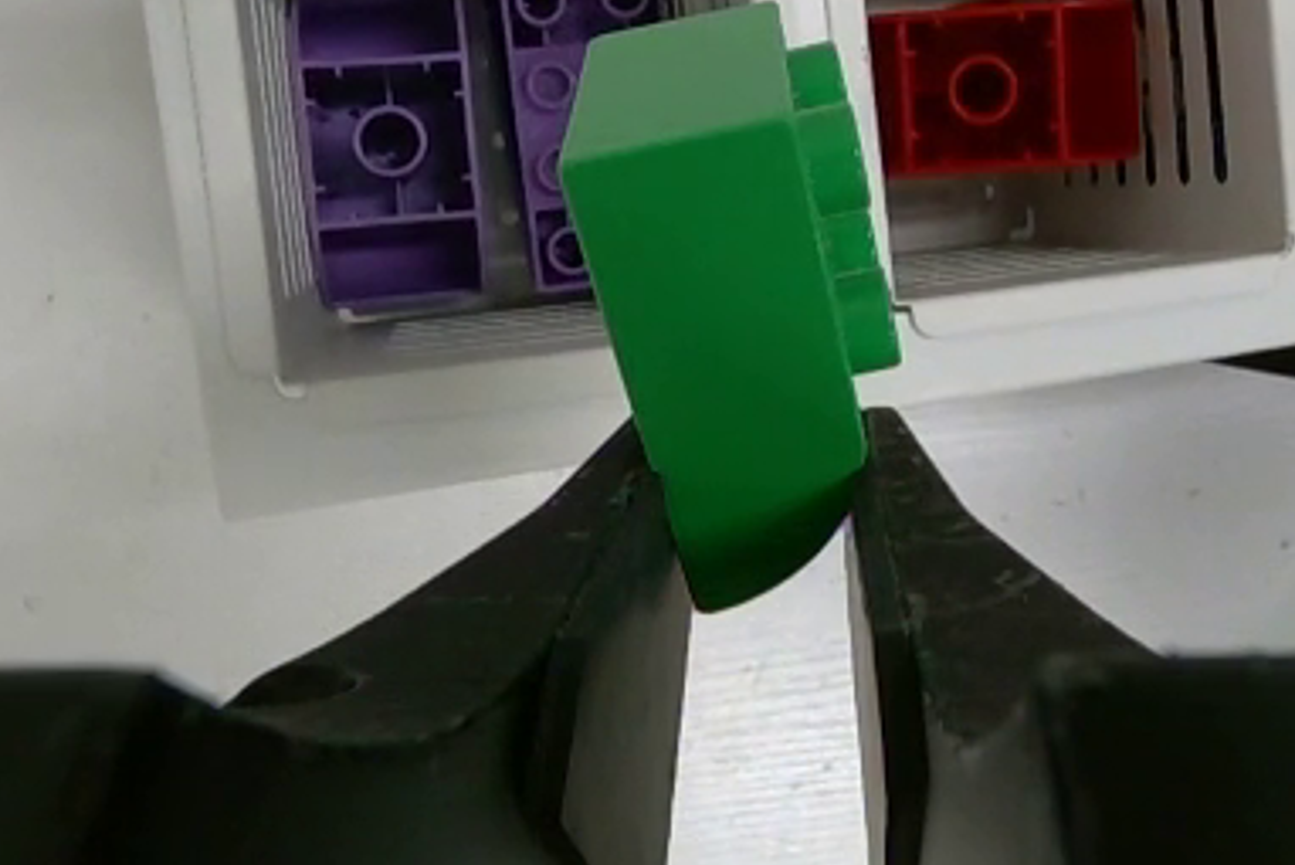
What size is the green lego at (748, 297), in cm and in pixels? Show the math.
Actual size: about 5.2 cm
Endpoints: (672, 21), (818, 547)
Size in pixels = sqrt((818 - 672)^2 + (547 - 21)^2) = 546 px
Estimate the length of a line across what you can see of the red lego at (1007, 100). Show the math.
Actual size: about 3.3 cm
Endpoints: (1001, 1), (1012, 170)
Size in pixels = sqrt((1012 - 1001)^2 + (170 - 1)^2) = 169 px
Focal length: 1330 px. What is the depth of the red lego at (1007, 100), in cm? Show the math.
Depth = focal length * actual size / size in pixels = 1330 * 3.3 / 169 = 26.0 cm
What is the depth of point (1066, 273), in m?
0.236
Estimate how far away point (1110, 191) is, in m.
0.290
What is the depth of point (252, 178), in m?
0.185
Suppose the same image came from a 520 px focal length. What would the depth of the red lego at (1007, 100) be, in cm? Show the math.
Depth = focal length * actual size / size in pixels = 520 * 3.3 / 169 = 10.2 cm
